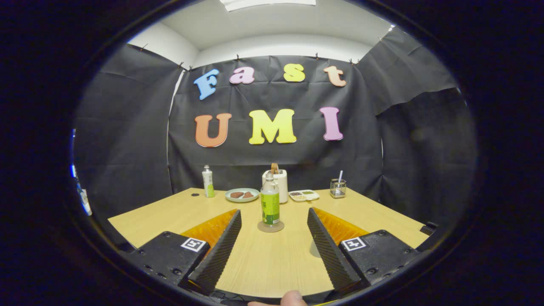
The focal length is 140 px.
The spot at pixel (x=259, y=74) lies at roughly 99.3 cm from the camera.
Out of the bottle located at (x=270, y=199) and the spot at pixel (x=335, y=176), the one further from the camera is the spot at pixel (x=335, y=176).
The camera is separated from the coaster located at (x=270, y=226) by 40.5 cm.
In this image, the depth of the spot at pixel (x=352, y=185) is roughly 92.1 cm.
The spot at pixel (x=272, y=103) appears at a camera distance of 99.6 cm.
